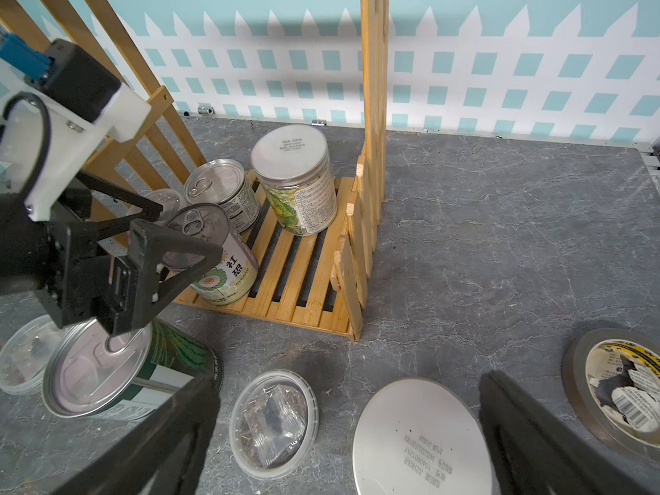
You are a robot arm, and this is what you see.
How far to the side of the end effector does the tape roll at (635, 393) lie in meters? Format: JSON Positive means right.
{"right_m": 0.254}
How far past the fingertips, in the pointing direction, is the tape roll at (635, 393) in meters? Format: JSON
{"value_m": 0.103}
